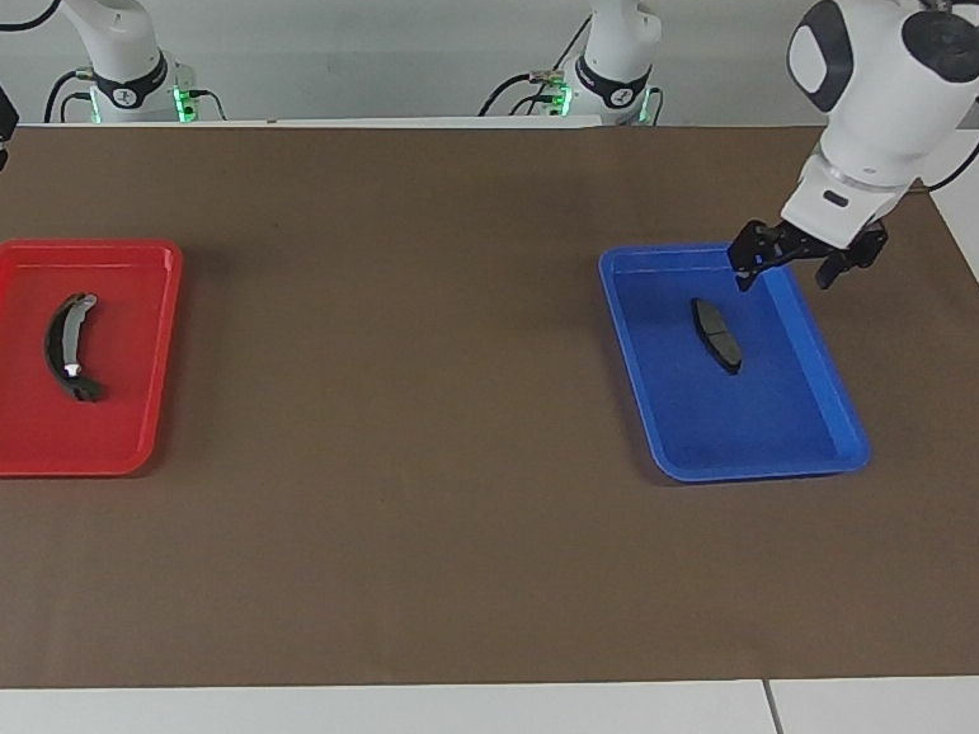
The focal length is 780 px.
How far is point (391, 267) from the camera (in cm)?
108.8
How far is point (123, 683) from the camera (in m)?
0.778
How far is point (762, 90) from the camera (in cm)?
204.7
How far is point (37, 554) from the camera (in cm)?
85.3
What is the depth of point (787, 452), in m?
0.934
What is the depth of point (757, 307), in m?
1.053
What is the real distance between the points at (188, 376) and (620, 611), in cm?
56.8
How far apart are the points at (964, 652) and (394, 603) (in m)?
0.598
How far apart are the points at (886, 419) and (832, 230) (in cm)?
40.9
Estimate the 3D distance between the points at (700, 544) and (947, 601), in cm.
26.3
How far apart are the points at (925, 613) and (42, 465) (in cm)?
98.1
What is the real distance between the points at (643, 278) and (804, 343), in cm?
21.6
